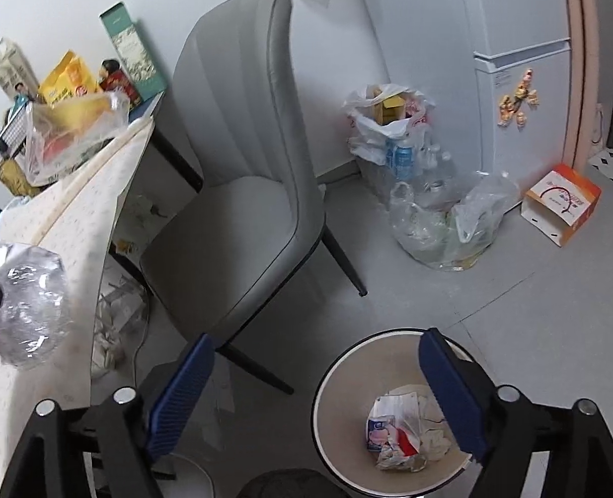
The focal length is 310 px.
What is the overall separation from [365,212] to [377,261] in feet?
0.810

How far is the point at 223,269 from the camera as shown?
1.997ft

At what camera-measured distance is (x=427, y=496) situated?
0.526 metres

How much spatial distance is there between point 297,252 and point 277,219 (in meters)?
0.093

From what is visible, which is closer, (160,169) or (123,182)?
(123,182)

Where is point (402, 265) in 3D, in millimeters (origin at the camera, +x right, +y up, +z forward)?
(310, -55, 967)

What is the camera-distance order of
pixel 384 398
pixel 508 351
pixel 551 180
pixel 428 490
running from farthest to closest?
pixel 551 180 → pixel 508 351 → pixel 384 398 → pixel 428 490

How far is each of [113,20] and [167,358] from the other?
1.204m

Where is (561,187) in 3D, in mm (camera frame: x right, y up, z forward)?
(852, 208, 757)

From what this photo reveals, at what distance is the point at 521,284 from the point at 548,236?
0.743 feet

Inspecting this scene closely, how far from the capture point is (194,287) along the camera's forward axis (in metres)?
0.610

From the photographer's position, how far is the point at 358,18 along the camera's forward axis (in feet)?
2.812

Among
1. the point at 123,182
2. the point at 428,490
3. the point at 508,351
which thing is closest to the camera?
the point at 428,490

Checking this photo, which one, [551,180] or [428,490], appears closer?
[428,490]

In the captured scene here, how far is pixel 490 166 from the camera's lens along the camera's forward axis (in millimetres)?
751

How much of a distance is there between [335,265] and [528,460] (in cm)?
102.9

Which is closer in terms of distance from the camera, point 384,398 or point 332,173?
point 384,398

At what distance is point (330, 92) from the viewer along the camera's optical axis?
1.037 m

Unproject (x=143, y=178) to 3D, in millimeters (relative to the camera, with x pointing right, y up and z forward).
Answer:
(-649, 279, 1084)

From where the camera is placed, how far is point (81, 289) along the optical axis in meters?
0.224

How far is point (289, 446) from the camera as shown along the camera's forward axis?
732 millimetres

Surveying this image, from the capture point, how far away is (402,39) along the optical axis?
771 millimetres

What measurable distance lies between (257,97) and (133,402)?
635mm
